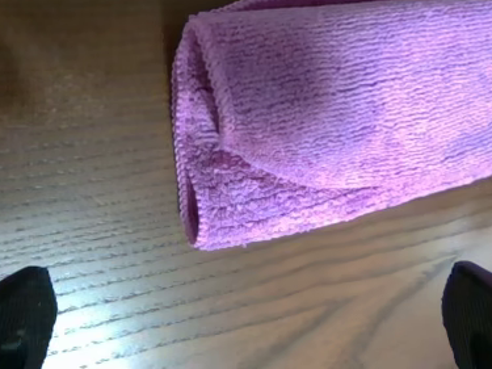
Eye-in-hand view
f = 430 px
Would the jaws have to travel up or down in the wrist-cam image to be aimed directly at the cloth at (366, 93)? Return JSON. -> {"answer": "up"}
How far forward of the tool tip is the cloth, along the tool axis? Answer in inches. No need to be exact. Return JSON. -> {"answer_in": 3}
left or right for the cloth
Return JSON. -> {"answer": "right"}
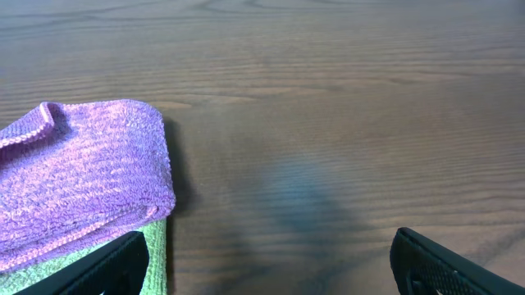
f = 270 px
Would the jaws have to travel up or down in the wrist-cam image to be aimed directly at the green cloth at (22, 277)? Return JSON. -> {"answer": "down"}
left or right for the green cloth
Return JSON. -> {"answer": "left"}
